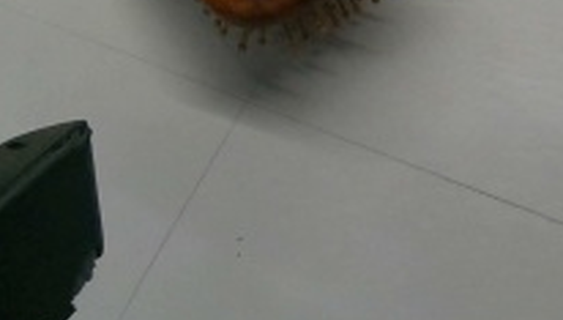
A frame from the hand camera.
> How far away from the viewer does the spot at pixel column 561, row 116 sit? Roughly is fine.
20 centimetres from the camera.
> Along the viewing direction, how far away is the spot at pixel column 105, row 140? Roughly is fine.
Roughly 23 centimetres from the viewpoint.
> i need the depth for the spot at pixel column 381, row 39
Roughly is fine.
22 centimetres from the camera.
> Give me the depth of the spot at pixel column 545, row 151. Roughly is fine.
It's about 20 centimetres away.
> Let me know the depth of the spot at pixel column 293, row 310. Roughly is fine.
19 centimetres.
